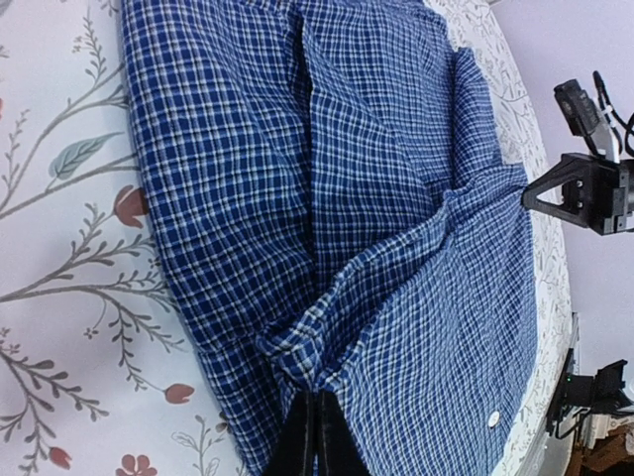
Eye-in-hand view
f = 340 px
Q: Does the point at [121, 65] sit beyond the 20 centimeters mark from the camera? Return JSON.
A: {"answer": false}
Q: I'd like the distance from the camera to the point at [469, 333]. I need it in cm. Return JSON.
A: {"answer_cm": 21.1}
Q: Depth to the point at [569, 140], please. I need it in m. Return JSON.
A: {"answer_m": 0.512}
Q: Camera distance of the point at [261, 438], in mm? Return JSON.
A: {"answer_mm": 125}
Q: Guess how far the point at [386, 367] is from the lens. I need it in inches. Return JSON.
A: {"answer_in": 5.9}
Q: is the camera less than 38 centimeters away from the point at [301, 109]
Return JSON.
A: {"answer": true}
